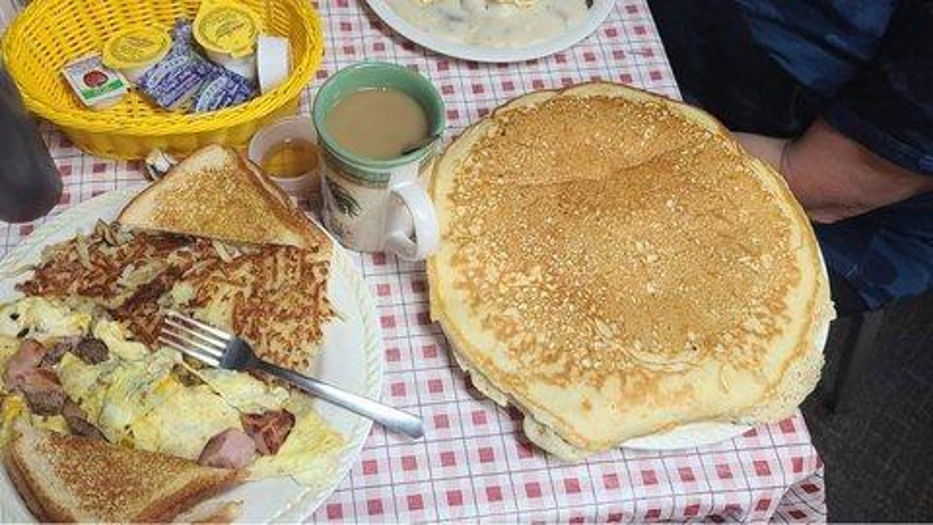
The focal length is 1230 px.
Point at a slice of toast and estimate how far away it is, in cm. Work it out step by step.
Position in the image: (222, 203)
Edges: (140, 193), (327, 238)
Size in pixels = √((327 − 140)² + (238 − 193)²) = 192 px
Real size ≈ 13.1 cm
Distance = focal length × real size / size in pixels = 1230 × 13.1 / 192 = 83.9 cm
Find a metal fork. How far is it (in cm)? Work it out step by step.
Position in the image: (247, 360)
Edges: (162, 325), (422, 430)
Size in pixels = √((422 − 162)² + (430 − 325)²) = 280 px
Real size ≈ 17.5 cm
Distance = focal length × real size / size in pixels = 1230 × 17.5 / 280 = 76.9 cm
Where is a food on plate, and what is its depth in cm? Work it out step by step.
Position in the image: (622, 271)
Edges: (432, 177), (821, 364)
Size in pixels = √((821 − 432)² + (364 − 177)²) = 432 px
Real size ≈ 28.3 cm
Distance = focal length × real size / size in pixels = 1230 × 28.3 / 432 = 80.6 cm
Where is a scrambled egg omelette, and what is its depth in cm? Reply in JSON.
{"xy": [111, 387], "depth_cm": 74.1}
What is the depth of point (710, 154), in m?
0.862
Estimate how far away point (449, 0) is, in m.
0.996
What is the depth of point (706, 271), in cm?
80.9
